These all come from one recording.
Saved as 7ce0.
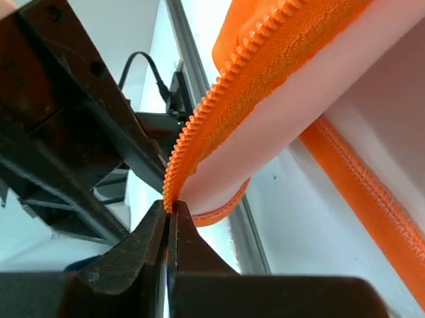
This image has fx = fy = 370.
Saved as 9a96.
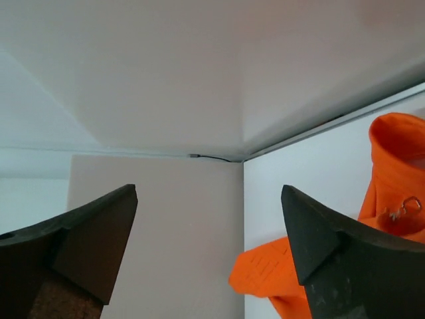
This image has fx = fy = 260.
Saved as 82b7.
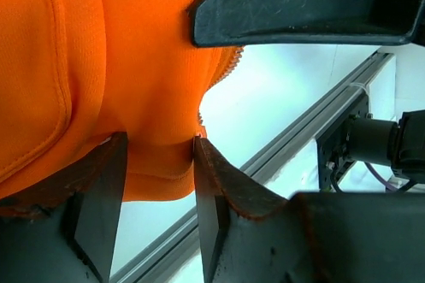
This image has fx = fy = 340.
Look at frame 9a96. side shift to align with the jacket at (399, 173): Right: 23 centimeters
